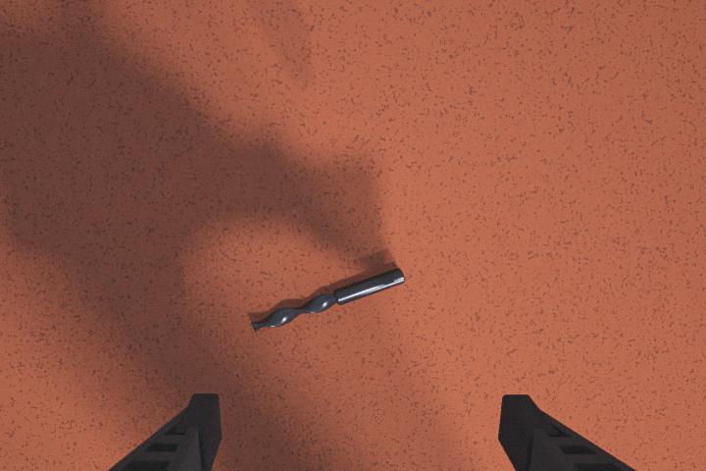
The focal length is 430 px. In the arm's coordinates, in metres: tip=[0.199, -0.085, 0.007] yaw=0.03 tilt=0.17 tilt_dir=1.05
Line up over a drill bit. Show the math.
Drill bit: at (331, 299)
Spot straight below the gripper: (333, 337)
Offset right in the image ~ 0.000 m
Offset up in the image ~ 0.020 m
Image right, in the arm's axes = (cos(yaw), sin(yaw)) = (cos(0.03), sin(0.03)) = (1.000, 0.030)
Image up, in the arm's axes = (-sin(yaw), cos(yaw)) = (-0.030, 1.000)
Move = offset right * image right + offset up * image up = 0.000 * (1.000, 0.030) + 0.020 * (-0.030, 1.000) = (-0.001, 0.020) m
New position = tip + move = (0.199, -0.085) + (-0.001, 0.020) = (0.198, -0.065) m
Distance to move = sqrt((-0.001)**2 + 0.020**2) = 0.02002 m
Lined up already (within 0.02 m)? 0.02002 >= 0.02, so no
